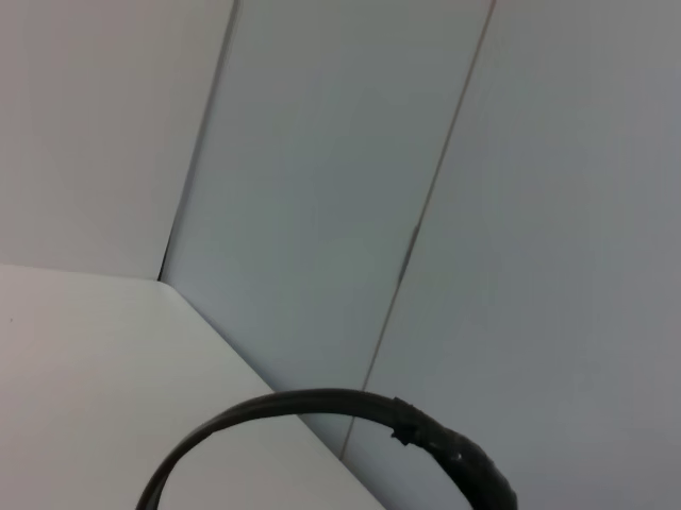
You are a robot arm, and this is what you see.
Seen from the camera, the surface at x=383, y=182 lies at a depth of 535 millimetres.
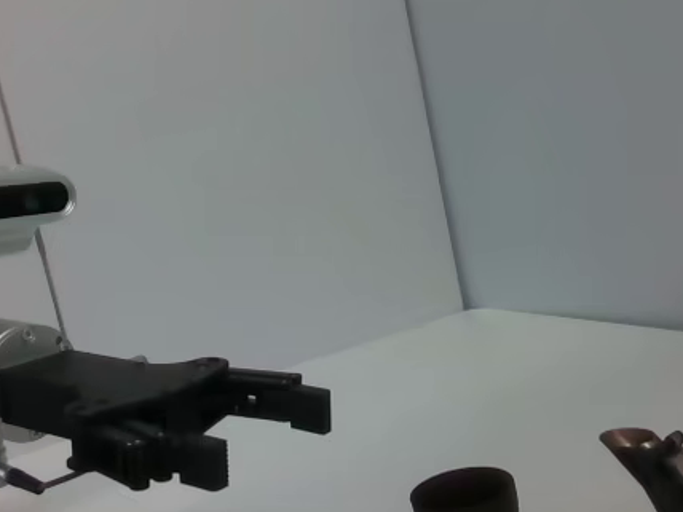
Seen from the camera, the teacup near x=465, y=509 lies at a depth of 451 millimetres.
